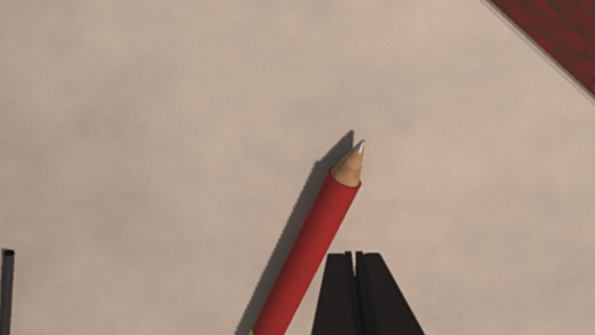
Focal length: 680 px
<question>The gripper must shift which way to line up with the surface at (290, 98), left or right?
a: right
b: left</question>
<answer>b: left</answer>
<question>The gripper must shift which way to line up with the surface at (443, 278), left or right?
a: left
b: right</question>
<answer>b: right</answer>
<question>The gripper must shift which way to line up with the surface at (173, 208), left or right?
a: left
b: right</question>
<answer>a: left</answer>
